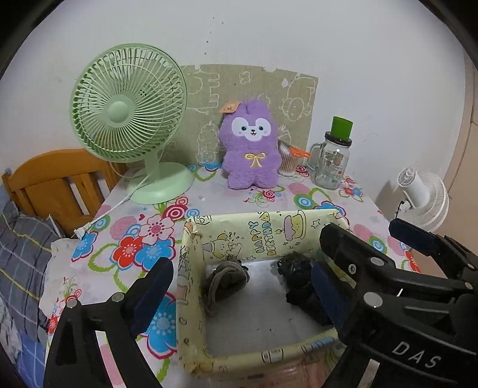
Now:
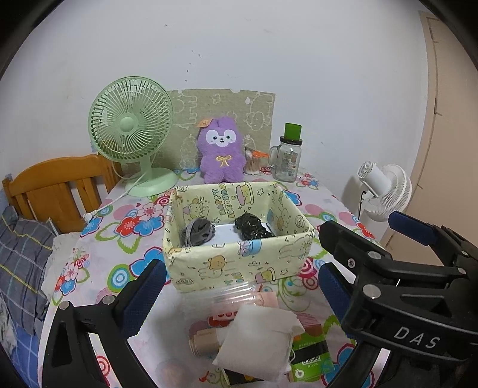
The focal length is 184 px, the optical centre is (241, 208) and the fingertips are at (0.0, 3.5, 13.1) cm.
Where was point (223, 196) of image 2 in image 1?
[264, 230]
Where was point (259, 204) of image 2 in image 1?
[311, 237]
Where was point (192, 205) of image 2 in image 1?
[217, 242]
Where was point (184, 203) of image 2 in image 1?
[205, 240]
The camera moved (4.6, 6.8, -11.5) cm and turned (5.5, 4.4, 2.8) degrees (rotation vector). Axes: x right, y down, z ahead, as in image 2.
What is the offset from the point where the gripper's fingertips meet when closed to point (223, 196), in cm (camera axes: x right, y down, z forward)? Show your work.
Match in image 1: (264, 230)
Lens distortion: small
Corrected for the turn = (264, 230) rotated by (-5.5, -4.4, -2.8) degrees = (251, 247)
Shift in y = 247 - 196 = 51 px
Pixels from centre = 247 - 208 = 39 px
Depth = (focal length * move down - pixels from centre * move ahead) / shift = (184 * 6.8 - 39 * (-11.5)) / 51 = (1251.2 - (-448.5)) / 51 = 1699.7 / 51 = 33.3 cm
Right of the camera = (x - centre x) * depth / focal length = (223 - 241) * 33.3 / 184 = -3.3 cm
Down from the camera = (y - centre y) * depth / focal length = (196 - 208) * 33.3 / 184 = -2.2 cm
From the fingertips = (right, down, depth) - fingertips = (-3.3, -2.2, 33.3) - (0.0, 3.5, 13.1) = (-3.3, -5.7, 20.2) cm
Between the fingers? no
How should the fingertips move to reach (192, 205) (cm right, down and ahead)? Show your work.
Match in image 1: (217, 242)
Lens distortion: small
Corrected for the turn = (217, 242) rotated by (-5.5, -4.4, -2.8) degrees = (204, 263)
Shift in y = 263 - 205 = 58 px
Pixels from centre = 263 - 208 = 55 px
Depth = (focal length * move down - pixels from centre * move ahead) / shift = (184 * 6.8 - 55 * (-11.5)) / 58 = (1251.2 - (-632.5)) / 58 = 1883.7 / 58 = 32.5 cm
Right of the camera = (x - centre x) * depth / focal length = (192 - 241) * 32.5 / 184 = -8.7 cm
Down from the camera = (y - centre y) * depth / focal length = (205 - 208) * 32.5 / 184 = -0.5 cm
From the fingertips = (right, down, depth) - fingertips = (-8.7, -0.5, 32.5) - (0.0, 3.5, 13.1) = (-8.7, -4.0, 19.4) cm
Between the fingers? no
